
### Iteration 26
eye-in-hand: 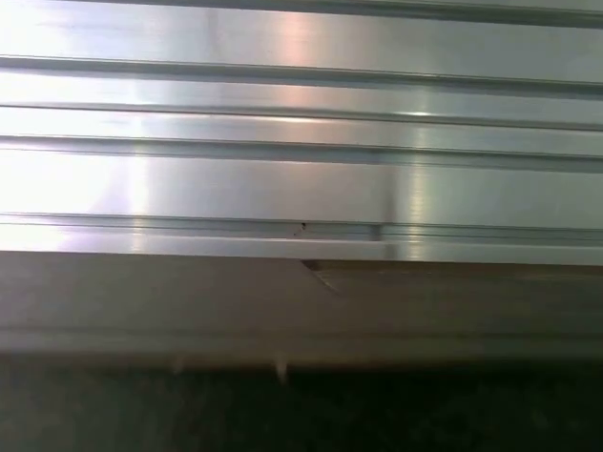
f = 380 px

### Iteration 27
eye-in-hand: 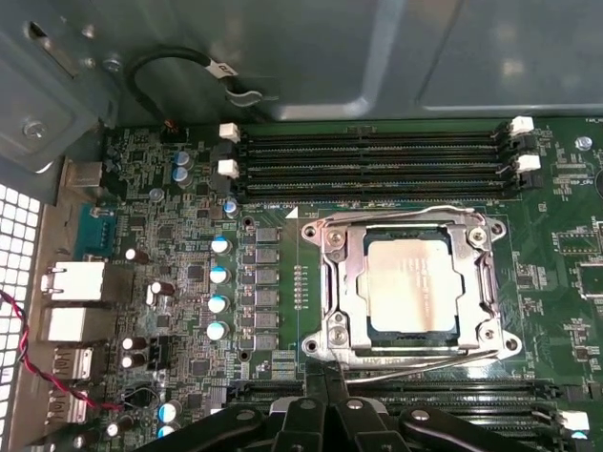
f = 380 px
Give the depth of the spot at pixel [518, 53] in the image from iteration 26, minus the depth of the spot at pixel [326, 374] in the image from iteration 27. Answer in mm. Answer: 56 millimeters.
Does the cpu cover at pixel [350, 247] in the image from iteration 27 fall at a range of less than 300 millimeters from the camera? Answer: Yes.
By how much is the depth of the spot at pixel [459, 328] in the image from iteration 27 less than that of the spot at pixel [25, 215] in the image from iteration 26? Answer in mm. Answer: 36 millimeters.
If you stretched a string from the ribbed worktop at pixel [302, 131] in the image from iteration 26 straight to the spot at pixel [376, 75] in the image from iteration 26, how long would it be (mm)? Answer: 49 millimeters.
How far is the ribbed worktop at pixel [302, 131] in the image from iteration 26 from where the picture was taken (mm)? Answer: 206 millimeters.
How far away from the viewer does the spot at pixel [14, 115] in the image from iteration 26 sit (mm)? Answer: 194 millimeters.
